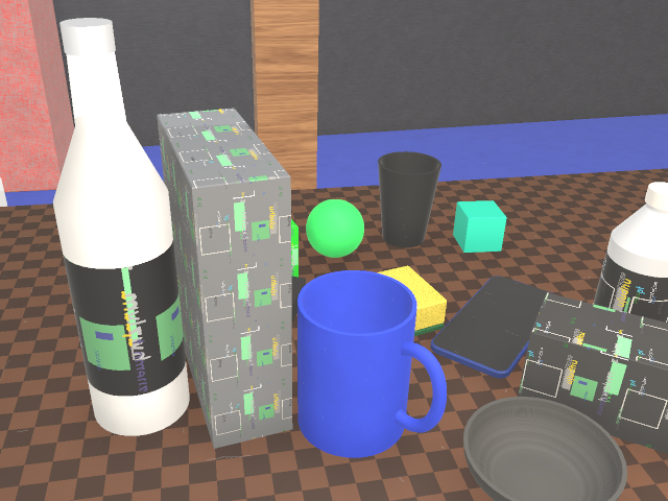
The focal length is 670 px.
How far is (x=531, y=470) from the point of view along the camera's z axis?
1.608ft

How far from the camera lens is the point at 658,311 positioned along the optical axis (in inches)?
22.54

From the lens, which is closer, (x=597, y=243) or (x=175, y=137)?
(x=175, y=137)

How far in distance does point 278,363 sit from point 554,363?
0.217 m

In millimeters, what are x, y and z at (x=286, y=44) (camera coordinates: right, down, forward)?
(-159, -688, 2224)

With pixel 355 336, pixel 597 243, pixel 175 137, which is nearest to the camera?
pixel 355 336

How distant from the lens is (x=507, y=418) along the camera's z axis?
515mm

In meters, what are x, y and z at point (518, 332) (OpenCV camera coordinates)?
(0.176, 0.078, 0.635)

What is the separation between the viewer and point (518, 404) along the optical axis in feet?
1.690

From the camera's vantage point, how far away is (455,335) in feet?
2.059

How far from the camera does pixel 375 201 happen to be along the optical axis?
35.69 inches

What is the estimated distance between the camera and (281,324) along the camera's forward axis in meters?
0.473

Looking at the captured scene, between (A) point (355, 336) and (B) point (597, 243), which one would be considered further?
(B) point (597, 243)

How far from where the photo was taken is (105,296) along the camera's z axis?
45.4 centimetres

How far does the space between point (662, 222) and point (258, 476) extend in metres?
0.382

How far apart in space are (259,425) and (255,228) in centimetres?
16.9

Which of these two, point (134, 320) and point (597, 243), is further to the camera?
point (597, 243)

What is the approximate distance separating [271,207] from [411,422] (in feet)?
0.637

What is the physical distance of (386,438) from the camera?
504mm

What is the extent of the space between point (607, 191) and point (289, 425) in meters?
0.651

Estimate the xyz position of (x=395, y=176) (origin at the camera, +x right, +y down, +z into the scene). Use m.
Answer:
(0.068, -0.082, 0.745)

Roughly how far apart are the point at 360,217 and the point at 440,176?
7.105 feet

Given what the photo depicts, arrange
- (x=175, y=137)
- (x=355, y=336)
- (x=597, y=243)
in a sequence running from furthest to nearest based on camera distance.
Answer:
(x=597, y=243)
(x=175, y=137)
(x=355, y=336)
